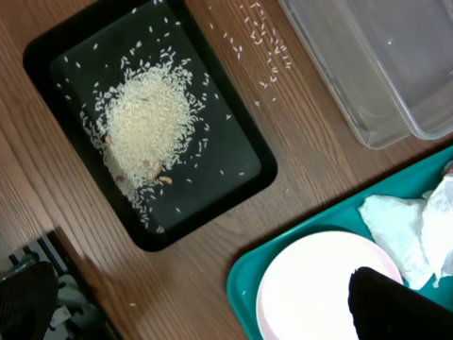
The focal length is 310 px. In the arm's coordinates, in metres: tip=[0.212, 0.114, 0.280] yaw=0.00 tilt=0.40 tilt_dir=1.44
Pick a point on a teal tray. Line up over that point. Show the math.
Teal tray: at (416, 179)
Where the gripper would land: (191, 183)
Offset right in the image ≈ 0.289 m
Offset up in the image ≈ 0.007 m
Image right, in the arm's axes = (cos(yaw), sin(yaw)) = (cos(0.00), sin(0.00)) = (1.000, 0.000)
Image up, in the arm's axes = (-sin(yaw), cos(yaw)) = (0.000, 1.000)
Move = offset right × image right + offset up × image up = 0.289 × (1.000, 0.000) + 0.007 × (0.000, 1.000) = (0.289, 0.007) m
Target = tip + move = (0.212, 0.114) + (0.289, 0.007) = (0.501, 0.121) m
Distance to move = √(0.289² + 0.007²) = 0.289 m
Lined up to begin with (within 0.02 m)? 0.289 ≥ 0.02, so no
